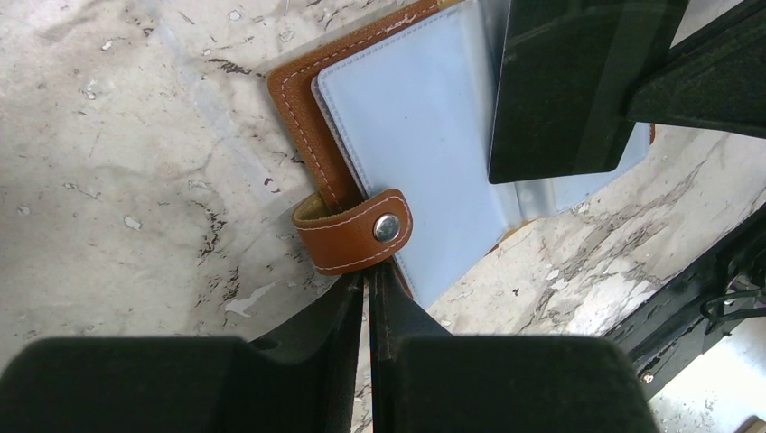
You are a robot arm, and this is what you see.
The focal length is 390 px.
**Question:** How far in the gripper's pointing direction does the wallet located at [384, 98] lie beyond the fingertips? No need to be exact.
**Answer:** Roughly 0.02 m ahead of the tips.

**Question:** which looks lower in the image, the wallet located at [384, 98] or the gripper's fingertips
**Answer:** The gripper's fingertips are lower in the image.

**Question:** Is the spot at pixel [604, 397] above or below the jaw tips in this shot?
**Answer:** The spot at pixel [604, 397] appears below the jaw tips in the shot.

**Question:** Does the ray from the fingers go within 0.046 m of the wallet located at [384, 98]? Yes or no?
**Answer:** No.

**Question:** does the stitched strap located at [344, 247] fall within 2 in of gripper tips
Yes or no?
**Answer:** Yes.

